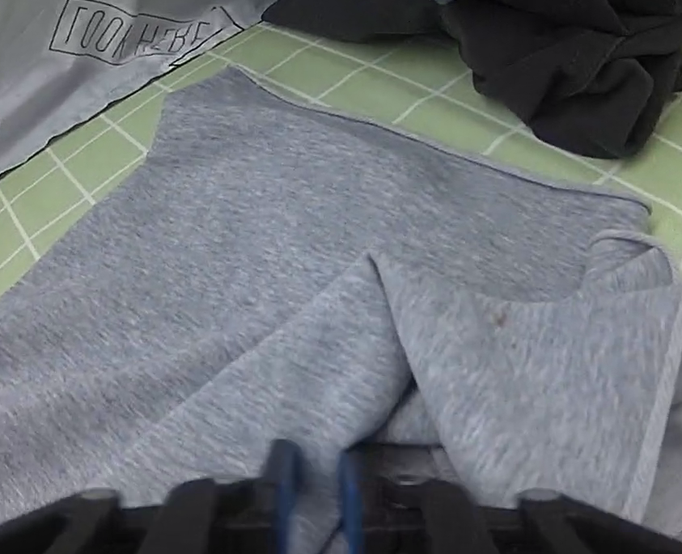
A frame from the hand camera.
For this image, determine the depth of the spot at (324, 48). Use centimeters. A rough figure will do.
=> 33 cm.
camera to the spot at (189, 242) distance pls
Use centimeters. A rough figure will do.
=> 25 cm.
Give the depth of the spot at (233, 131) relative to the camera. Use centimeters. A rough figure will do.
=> 27 cm.
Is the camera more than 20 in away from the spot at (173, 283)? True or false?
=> False.
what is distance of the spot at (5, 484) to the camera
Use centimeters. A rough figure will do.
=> 18 cm.
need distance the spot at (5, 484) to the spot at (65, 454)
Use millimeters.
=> 28 mm.
